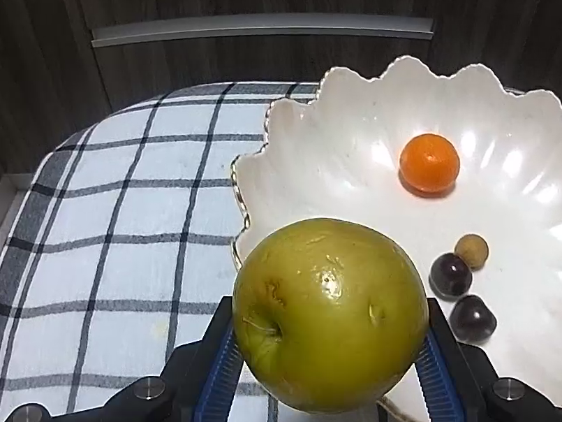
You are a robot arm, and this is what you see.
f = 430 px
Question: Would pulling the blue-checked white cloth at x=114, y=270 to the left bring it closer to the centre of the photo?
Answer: no

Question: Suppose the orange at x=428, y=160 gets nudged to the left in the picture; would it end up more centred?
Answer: yes

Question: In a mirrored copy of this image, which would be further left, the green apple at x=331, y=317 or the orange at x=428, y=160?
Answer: the orange

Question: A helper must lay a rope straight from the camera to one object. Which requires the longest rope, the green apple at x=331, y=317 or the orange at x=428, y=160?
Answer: the orange

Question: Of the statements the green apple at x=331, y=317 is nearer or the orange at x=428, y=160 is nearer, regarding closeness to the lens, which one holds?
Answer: the green apple is nearer

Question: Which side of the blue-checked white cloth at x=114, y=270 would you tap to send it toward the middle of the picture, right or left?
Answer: left

